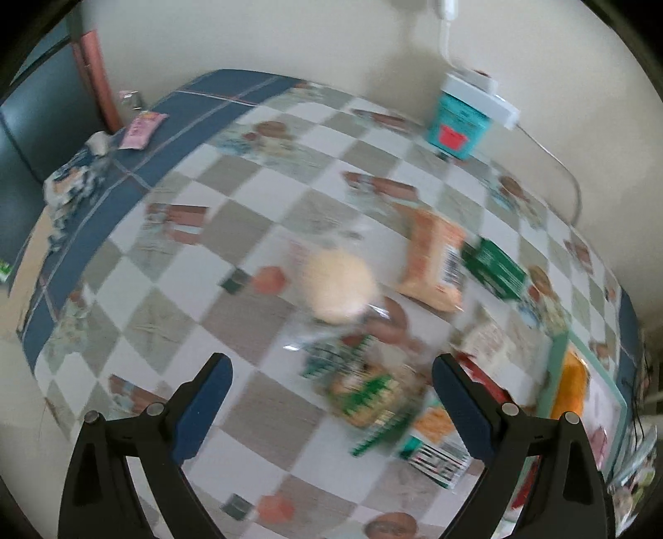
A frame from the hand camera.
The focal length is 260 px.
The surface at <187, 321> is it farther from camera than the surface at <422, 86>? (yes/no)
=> no
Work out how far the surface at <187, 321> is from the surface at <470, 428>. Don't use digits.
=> twenty-two centimetres
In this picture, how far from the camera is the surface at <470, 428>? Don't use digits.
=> seven centimetres
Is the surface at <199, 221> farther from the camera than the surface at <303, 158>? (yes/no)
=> no
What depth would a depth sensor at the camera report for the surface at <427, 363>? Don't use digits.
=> twenty-one centimetres
